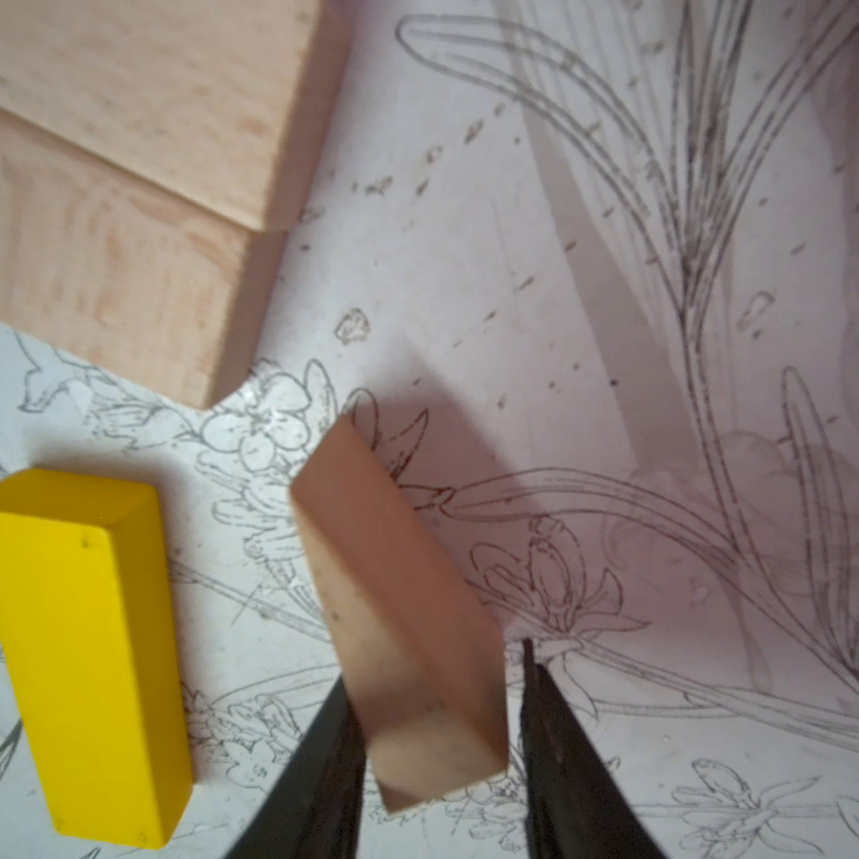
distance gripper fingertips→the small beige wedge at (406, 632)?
2.9 centimeters
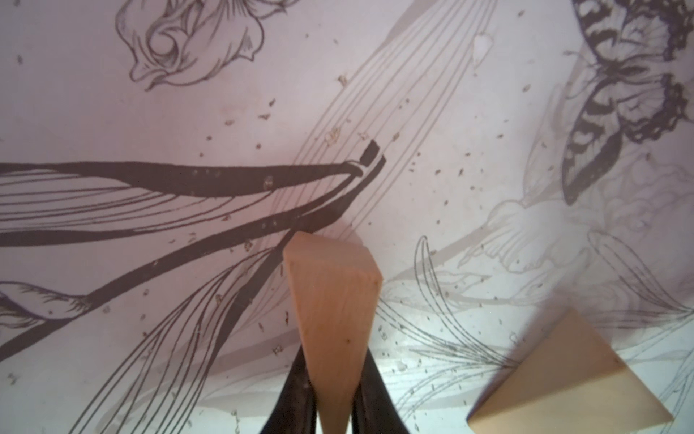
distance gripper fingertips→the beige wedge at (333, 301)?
4.1 centimeters
